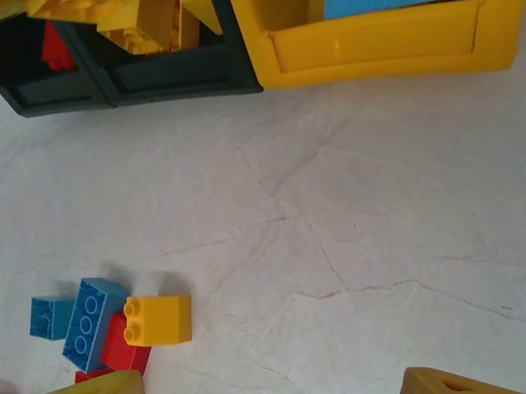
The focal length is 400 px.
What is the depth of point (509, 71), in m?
0.185
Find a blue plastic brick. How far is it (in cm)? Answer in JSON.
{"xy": [101, 299], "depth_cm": 29.2}
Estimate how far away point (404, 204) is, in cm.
20.5
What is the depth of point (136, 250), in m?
0.301
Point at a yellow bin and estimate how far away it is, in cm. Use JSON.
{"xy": [297, 49], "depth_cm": 19.4}
